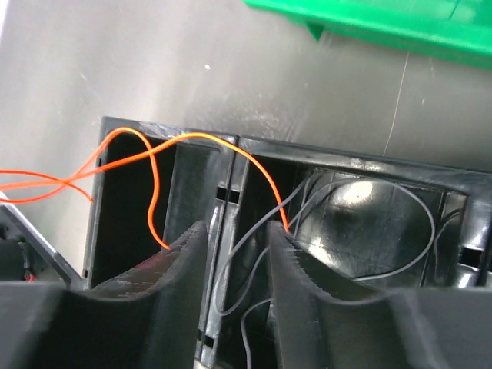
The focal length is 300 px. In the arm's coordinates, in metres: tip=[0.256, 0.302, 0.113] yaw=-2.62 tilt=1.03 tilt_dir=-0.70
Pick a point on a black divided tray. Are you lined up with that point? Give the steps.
Black divided tray: pixel (367, 230)
Spot straight below the gripper: (299, 220)
Error right in the image ≈ 0.050 m
Error up in the image ≈ -0.006 m
Image right, in the arm's axes = (cos(yaw), sin(yaw)) = (cos(-2.62), sin(-2.62)) = (-0.867, -0.498)
Image up, in the arm's axes = (-sin(yaw), cos(yaw)) = (0.498, -0.867)
Move = error right * image right + error up * image up = 0.050 * (-0.867, -0.498) + (-0.006) * (0.498, -0.867) = (-0.046, -0.020) m
New position = tip + move = (0.256, 0.302) + (-0.046, -0.020) = (0.210, 0.282) m
Length of the move = sqrt((-0.046)^2 + (-0.020)^2) = 0.050 m
Lined up (within 0.02 m)? 0.050 >= 0.02, so no
